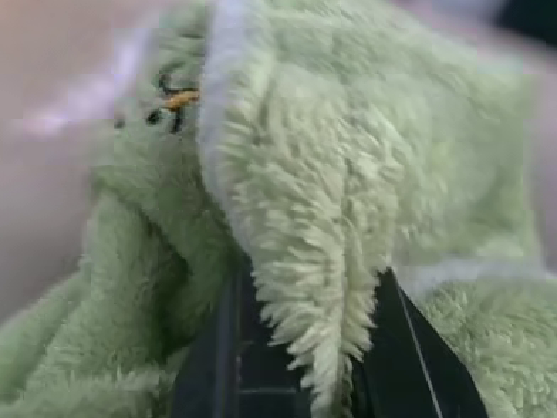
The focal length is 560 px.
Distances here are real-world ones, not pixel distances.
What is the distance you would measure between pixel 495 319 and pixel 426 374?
0.100 ft

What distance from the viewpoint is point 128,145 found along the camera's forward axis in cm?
11.5

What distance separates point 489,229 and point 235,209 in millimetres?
61

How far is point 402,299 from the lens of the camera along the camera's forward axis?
7.0 centimetres

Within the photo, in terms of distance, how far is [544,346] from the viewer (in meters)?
0.087

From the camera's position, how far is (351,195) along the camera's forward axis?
0.239 ft

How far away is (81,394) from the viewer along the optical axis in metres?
0.075

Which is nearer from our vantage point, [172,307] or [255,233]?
[255,233]

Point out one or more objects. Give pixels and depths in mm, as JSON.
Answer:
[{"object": "cloth", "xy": [363, 178], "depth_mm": 75}]

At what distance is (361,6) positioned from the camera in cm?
11.3

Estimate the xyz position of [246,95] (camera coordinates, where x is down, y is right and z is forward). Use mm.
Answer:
(-15, -4, 78)

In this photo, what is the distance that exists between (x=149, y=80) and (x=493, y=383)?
9.1 cm

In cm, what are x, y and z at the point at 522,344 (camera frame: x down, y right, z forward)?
(2.1, 3.8, 8.7)

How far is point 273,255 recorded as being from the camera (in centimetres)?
6.8

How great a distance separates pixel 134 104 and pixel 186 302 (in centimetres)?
4.6

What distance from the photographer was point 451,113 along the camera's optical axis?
0.340 ft

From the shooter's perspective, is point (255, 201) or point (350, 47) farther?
point (350, 47)
